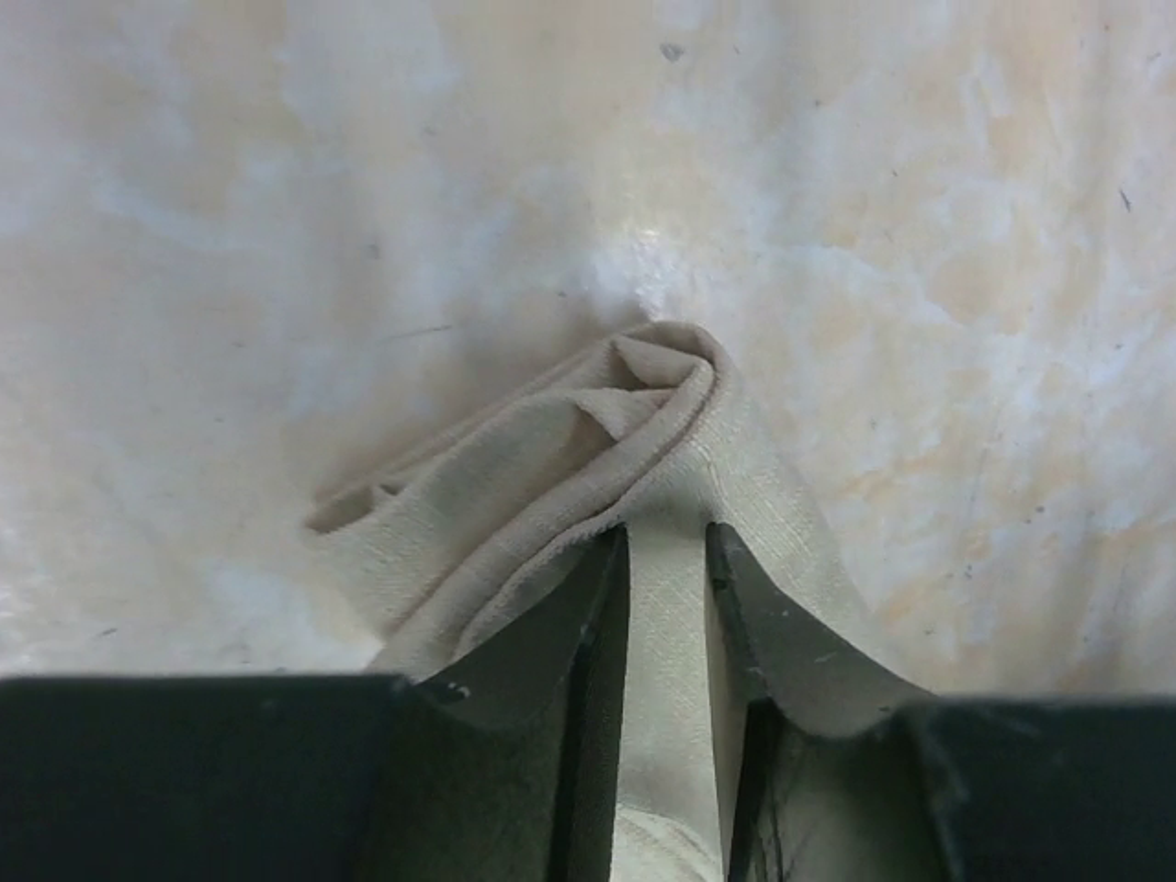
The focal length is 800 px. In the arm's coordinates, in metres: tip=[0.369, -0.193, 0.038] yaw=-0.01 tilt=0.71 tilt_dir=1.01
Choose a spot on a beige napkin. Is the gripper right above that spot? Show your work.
Beige napkin: pixel (629, 441)
Where the gripper would land: (659, 537)
Error right in the picture ≈ -0.004 m
Error up in the picture ≈ 0.019 m
Picture right, in the arm's axes = (cos(yaw), sin(yaw)) = (cos(-0.01), sin(-0.01)) = (1.000, -0.010)
Picture up, in the arm's axes = (-sin(yaw), cos(yaw)) = (0.010, 1.000)
Move = error right × picture right + error up × picture up = -0.004 × (1.000, -0.010) + 0.019 × (0.010, 1.000) = (-0.004, 0.019) m
Target = tip + move = (0.369, -0.193) + (-0.004, 0.019) = (0.365, -0.174) m
Distance to move = √((-0.004)² + 0.019²) = 0.019 m
Lined up (within 0.02 m)? 0.019 < 0.02, so yes
